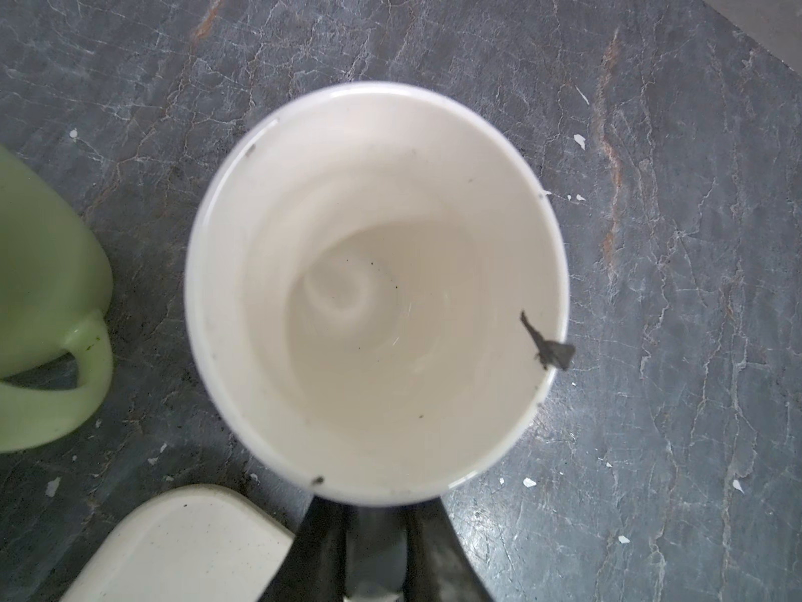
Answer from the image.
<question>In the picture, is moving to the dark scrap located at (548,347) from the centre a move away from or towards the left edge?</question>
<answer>away from</answer>
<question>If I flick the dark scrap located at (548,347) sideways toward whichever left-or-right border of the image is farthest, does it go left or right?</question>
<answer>left</answer>
